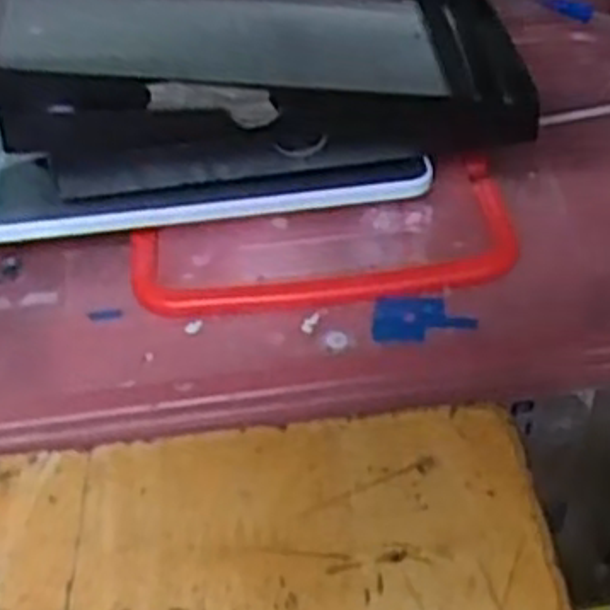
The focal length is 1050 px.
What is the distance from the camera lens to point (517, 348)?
1.100 feet

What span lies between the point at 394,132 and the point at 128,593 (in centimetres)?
20.3

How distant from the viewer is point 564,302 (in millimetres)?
352

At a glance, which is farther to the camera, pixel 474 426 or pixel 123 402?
pixel 123 402

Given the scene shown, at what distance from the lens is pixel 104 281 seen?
0.38m

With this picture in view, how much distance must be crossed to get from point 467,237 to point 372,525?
14.7cm

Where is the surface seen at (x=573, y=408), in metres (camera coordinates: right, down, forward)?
(0.092, 0.035, 0.353)

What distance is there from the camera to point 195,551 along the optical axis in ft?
0.82

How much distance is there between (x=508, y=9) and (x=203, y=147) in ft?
0.55

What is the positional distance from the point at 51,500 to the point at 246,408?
75 millimetres

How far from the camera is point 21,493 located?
266mm

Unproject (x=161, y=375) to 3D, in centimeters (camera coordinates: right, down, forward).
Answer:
(-4.7, 2.3, 34.4)

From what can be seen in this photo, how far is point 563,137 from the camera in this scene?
16.39 inches

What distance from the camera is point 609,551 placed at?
0.42m

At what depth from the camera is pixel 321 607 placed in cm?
23.7

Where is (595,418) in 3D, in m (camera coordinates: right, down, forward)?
(0.102, 0.040, 0.362)

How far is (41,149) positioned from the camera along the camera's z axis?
36.9cm

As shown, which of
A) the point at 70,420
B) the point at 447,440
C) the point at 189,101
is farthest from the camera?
the point at 189,101

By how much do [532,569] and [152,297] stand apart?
0.17m

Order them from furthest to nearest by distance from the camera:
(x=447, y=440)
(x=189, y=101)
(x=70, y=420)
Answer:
(x=189, y=101) → (x=70, y=420) → (x=447, y=440)

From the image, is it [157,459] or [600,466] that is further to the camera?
[600,466]

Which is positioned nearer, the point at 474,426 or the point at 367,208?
the point at 474,426

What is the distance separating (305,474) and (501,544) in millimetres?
52
